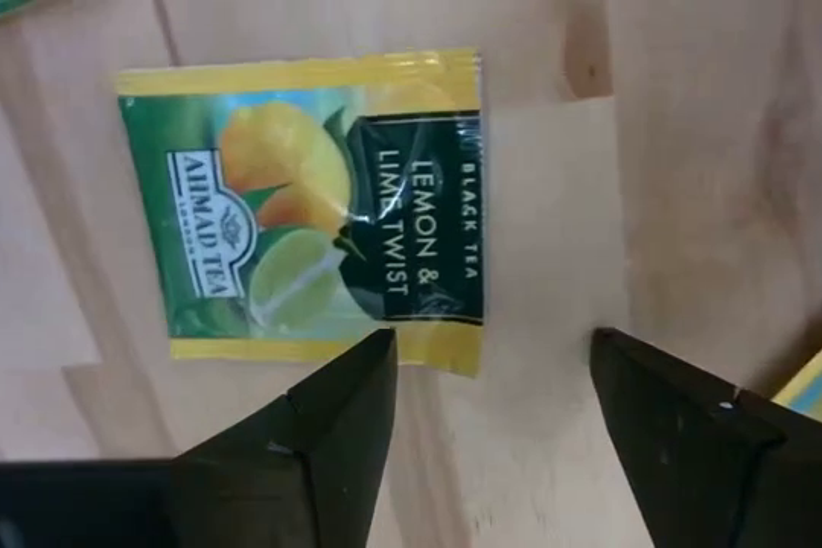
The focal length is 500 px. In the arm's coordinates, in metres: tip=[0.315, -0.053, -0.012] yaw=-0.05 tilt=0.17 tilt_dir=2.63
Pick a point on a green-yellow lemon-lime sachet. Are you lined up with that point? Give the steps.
Green-yellow lemon-lime sachet: pixel (308, 159)
Going straight down, the gripper lands at: (508, 357)
Gap right in the picture ≈ -0.040 m
Gap up in the picture ≈ 0.042 m
Picture right, in the arm's axes = (cos(yaw), sin(yaw)) = (cos(-0.05), sin(-0.05)) = (0.999, -0.050)
Picture up, in the arm's axes = (-sin(yaw), cos(yaw)) = (0.050, 0.999)
Move = gap right × picture right + gap up × picture up = -0.040 × (0.999, -0.050) + 0.042 × (0.050, 0.999) = (-0.038, 0.044) m
Target = tip + move = (0.315, -0.053) + (-0.038, 0.044) = (0.277, -0.009) m
Length of the move = √((-0.038)² + 0.044²) = 0.058 m
Lined up (within 0.02 m)? 0.058 ≥ 0.02, so no
